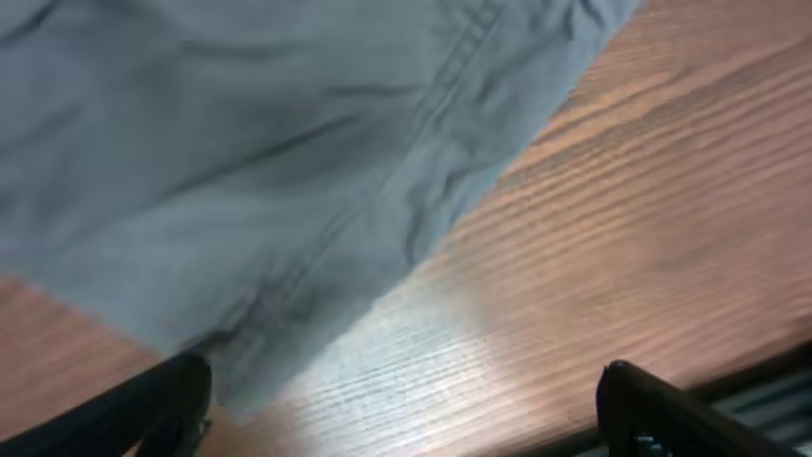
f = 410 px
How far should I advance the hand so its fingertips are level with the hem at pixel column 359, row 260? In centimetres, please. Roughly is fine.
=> approx. 12 centimetres
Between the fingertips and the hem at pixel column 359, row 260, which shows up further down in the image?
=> the fingertips
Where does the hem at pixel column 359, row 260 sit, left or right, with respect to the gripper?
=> left
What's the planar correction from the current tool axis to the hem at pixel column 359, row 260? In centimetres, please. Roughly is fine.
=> 3 centimetres to the left, 4 centimetres down
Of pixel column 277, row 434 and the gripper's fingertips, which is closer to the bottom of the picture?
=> pixel column 277, row 434
